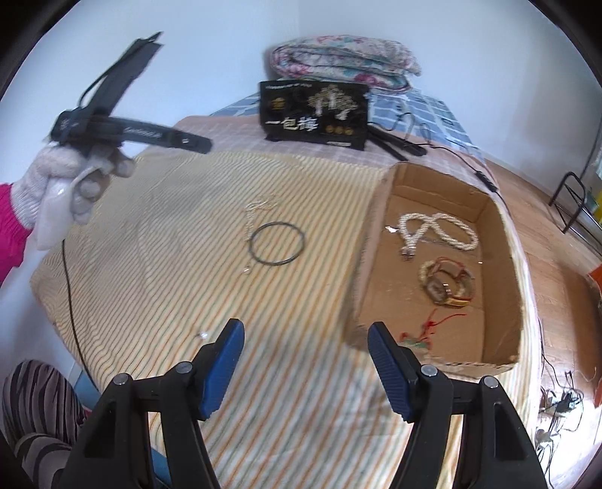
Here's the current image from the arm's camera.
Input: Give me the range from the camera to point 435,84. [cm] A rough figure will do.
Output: 99
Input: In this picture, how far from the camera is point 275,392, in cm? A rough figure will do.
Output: 18
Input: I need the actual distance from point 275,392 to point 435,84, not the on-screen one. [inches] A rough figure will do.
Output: 69
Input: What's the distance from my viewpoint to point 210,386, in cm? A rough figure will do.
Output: 7
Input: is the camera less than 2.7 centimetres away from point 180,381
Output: nope
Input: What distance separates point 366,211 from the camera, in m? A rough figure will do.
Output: 0.32
